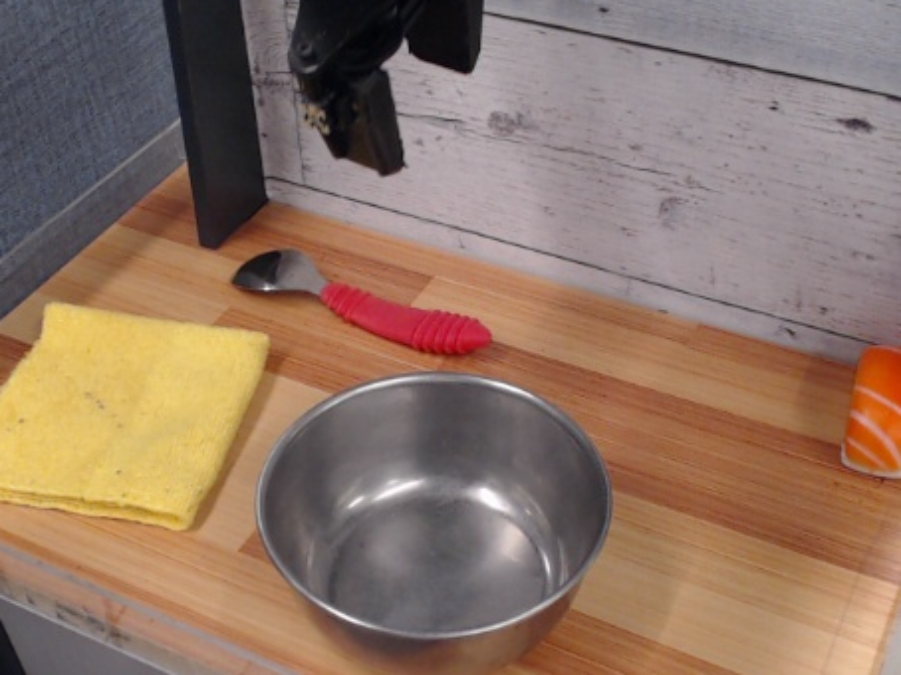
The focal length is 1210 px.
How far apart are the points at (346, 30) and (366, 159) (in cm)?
6.0
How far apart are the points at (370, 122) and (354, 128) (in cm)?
0.8
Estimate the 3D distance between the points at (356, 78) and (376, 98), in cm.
0.9
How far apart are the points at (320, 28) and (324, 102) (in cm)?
2.2
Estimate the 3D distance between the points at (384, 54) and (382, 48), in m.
0.003
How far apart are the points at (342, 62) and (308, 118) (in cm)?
2.1
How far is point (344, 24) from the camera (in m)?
0.375
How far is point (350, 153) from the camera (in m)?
0.430
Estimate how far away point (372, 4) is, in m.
0.379
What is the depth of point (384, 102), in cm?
39.4
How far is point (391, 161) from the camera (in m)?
0.419
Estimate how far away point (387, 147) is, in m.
0.411
